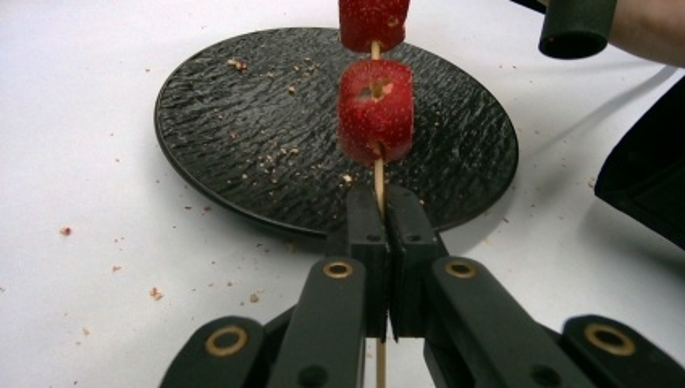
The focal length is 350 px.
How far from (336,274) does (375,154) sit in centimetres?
3.8

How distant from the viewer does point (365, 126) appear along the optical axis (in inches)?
3.62

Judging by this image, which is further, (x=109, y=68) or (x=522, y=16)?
(x=522, y=16)

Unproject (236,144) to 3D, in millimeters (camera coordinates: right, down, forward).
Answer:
(-57, -27, 187)

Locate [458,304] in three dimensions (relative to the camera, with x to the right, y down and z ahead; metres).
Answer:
(0.020, 0.019, 0.061)

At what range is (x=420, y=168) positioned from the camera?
0.194 meters

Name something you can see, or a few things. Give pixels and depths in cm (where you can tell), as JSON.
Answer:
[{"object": "thin wooden skewer", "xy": [377, 173]}, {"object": "black plate", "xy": [243, 138], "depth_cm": 19.2}]

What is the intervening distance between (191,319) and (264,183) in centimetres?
6.6

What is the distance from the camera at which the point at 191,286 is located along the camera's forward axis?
143 millimetres

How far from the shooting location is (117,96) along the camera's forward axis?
0.736ft

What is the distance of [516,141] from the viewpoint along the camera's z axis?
20.3cm

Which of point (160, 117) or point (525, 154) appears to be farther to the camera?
point (525, 154)

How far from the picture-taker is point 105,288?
138mm

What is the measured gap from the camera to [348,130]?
0.312 ft

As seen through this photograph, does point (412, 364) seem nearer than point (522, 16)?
Yes

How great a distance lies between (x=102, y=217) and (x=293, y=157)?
0.308 feet

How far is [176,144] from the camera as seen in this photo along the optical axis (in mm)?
168

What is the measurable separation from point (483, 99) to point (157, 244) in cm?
21.3
